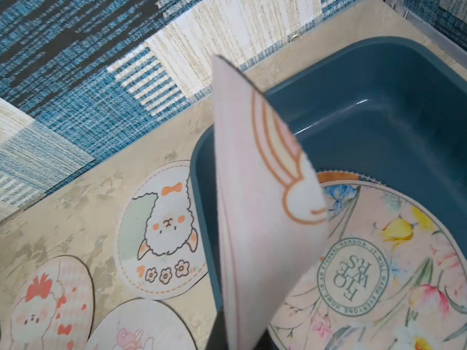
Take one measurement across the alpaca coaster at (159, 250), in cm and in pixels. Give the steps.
Physical span ≈ 17.0 cm
Edges: (147, 177), (167, 298)
Apparent span = √((167 − 147)² + (298 − 177)²) = 123 px
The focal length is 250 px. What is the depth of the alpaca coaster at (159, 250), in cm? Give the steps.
Distance = focal length × physical span ÷ apparent span = 250 × 17.0 ÷ 123 = 34.6 cm
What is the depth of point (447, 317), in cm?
20.1
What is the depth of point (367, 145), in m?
0.28
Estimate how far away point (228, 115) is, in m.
0.07
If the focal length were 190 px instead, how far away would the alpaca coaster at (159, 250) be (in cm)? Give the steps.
Distance = focal length × physical span ÷ apparent span = 190 × 17.0 ÷ 123 = 26.3 cm
